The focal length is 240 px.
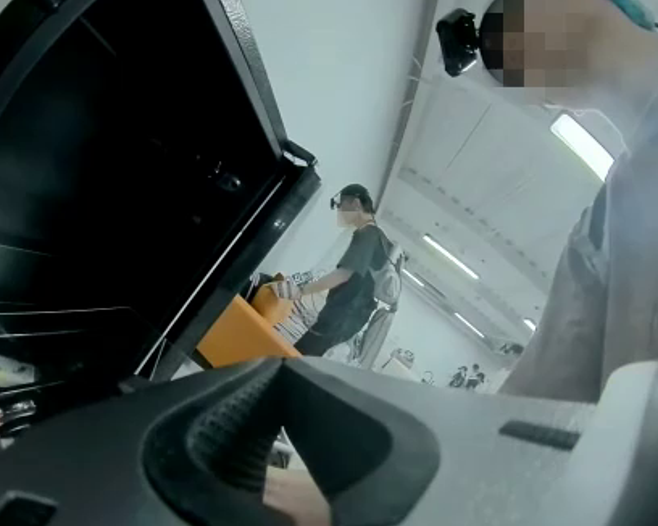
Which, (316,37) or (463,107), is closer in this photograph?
(316,37)

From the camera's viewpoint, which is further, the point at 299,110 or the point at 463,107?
the point at 463,107

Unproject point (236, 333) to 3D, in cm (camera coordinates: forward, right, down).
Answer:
(122.2, -48.7, 38.6)

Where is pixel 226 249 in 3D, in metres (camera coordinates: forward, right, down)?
(0.361, -0.162, -0.021)

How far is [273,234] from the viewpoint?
1.249 ft

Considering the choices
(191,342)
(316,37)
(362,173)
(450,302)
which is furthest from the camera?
(450,302)

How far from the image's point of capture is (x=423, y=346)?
217.02 inches

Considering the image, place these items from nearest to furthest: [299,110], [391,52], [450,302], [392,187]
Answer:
[299,110], [391,52], [392,187], [450,302]

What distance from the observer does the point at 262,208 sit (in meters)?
0.372

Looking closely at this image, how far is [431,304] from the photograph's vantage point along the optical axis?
5753mm

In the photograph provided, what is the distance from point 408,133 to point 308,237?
153.4 cm

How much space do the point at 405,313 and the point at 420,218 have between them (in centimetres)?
254.5

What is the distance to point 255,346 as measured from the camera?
1208 mm

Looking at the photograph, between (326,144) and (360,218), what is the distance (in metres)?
0.519

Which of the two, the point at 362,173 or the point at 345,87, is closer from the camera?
the point at 345,87

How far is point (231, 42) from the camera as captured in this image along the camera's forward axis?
0.461 feet

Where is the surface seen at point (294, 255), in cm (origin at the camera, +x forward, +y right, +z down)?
(223.7, -31.9, -6.6)

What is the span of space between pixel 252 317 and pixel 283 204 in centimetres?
100.6

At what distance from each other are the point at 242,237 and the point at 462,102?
2.359 m

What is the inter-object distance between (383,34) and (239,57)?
1346 millimetres

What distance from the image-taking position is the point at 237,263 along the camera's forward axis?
36.4cm

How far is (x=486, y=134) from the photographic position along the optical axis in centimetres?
193.0

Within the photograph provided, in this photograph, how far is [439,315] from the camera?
569.8 centimetres
